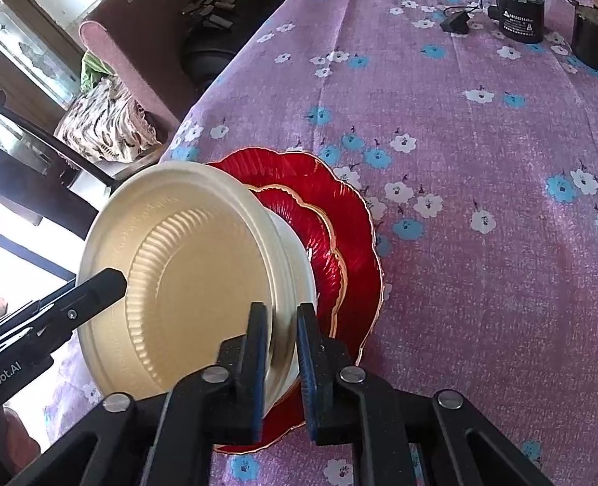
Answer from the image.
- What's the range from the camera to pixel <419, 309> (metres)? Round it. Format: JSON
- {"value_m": 0.18}
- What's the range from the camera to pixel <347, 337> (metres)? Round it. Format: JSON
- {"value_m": 0.16}
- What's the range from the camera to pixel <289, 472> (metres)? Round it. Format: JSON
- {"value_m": 0.16}
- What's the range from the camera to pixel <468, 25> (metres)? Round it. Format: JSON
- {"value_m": 0.27}
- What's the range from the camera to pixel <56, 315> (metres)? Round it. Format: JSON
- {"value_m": 0.12}
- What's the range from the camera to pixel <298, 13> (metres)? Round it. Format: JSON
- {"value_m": 0.39}
